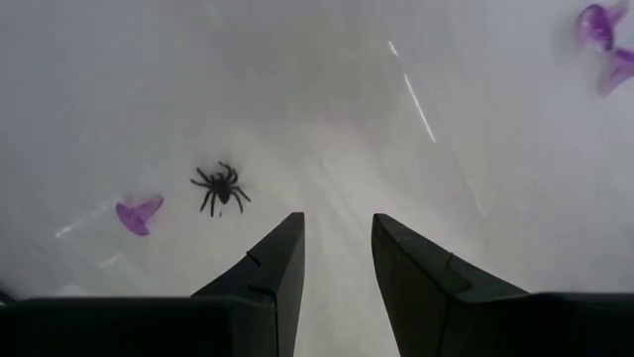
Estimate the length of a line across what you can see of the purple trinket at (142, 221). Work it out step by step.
Physical size ≈ 1.8 cm
Edges: (139, 205), (145, 234)
Size in the image = √((145 − 139)² + (234 − 205)²) = 30 px
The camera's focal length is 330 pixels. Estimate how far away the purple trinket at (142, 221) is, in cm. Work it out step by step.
Distance = focal length × physical size ÷ size in the image = 330 × 1.8 ÷ 30 = 19.8 cm
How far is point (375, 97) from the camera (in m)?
0.167
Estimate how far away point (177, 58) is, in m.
0.155
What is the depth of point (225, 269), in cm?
20.6
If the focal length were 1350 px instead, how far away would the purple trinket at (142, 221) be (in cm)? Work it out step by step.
Distance = focal length × physical size ÷ size in the image = 1350 × 1.8 ÷ 30 = 81.0 cm
